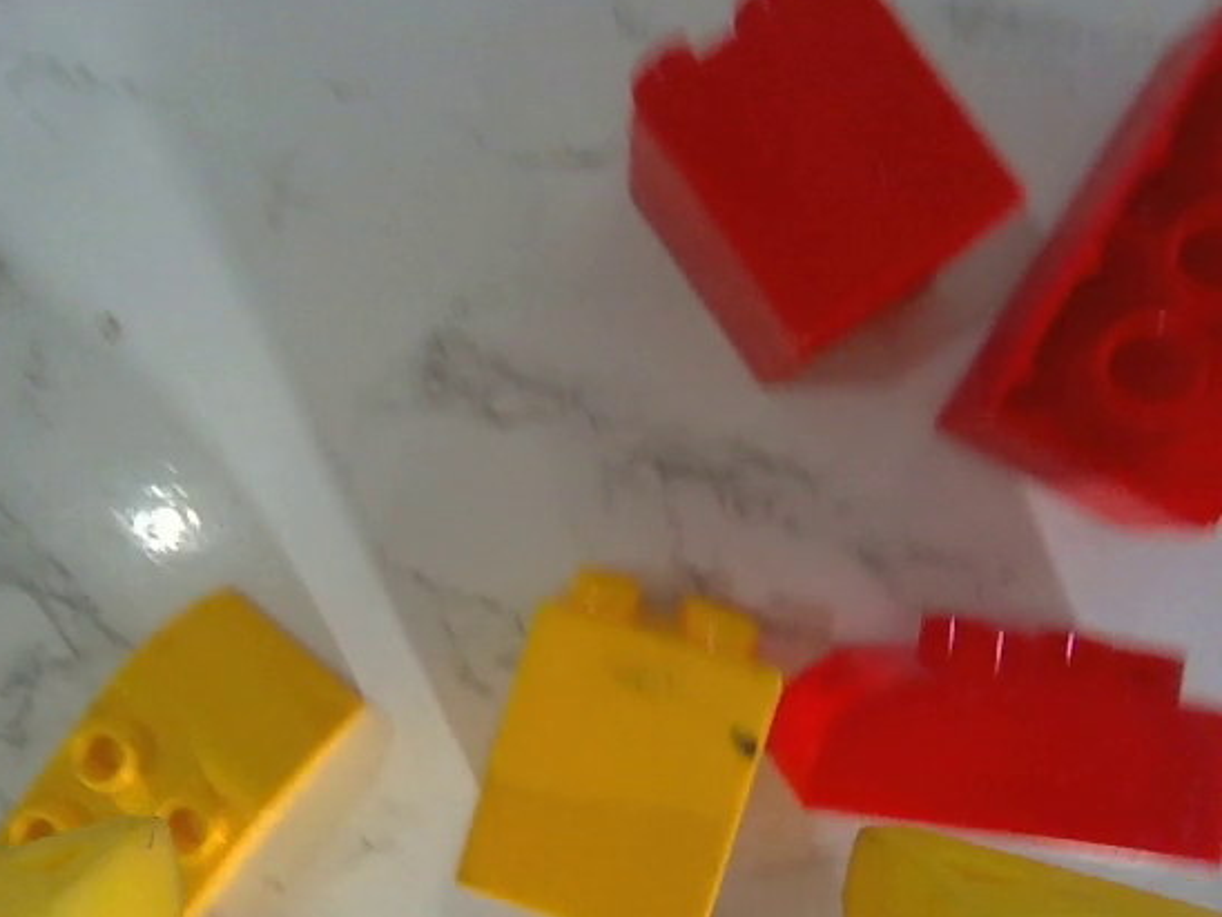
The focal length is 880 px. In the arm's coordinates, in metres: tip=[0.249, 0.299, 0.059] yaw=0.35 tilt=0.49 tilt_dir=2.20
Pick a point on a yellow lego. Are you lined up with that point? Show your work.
Yellow lego: pixel (629, 741)
Where the gripper would land: (533, 823)
Error right in the image: about 0.011 m
Error up in the image: about 0.011 m
Image right, in the arm's axes = (cos(yaw), sin(yaw)) = (cos(0.35), sin(0.35)) = (0.939, 0.343)
Image up, in the arm's axes = (-sin(yaw), cos(yaw)) = (-0.343, 0.939)
Move = error right * image right + error up * image up = 0.011 * (0.939, 0.343) + 0.011 * (-0.343, 0.939) = (0.007, 0.014) m
New position = tip + move = (0.249, 0.299) + (0.007, 0.014) = (0.256, 0.313) m
Length of the move = sqrt(0.007^2 + 0.014^2) = 0.016 m
Lined up (within 0.02 m)? 0.016 < 0.02, so yes
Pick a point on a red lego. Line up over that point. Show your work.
Red lego: pixel (982, 726)
Where the gripper would land: (533, 823)
Error right in the image: about 0.054 m
Error up in the image: about 0.013 m
Image right, in the arm's axes = (cos(yaw), sin(yaw)) = (cos(0.35), sin(0.35)) = (0.939, 0.343)
Image up, in the arm's axes = (-sin(yaw), cos(yaw)) = (-0.343, 0.939)
Move = error right * image right + error up * image up = 0.054 * (0.939, 0.343) + 0.013 * (-0.343, 0.939) = (0.046, 0.031) m
New position = tip + move = (0.249, 0.299) + (0.046, 0.031) = (0.295, 0.330) m
Length of the move = sqrt(0.046^2 + 0.031^2) = 0.055 m
Already lined up (within 0.02 m)? 0.055 >= 0.02, so no
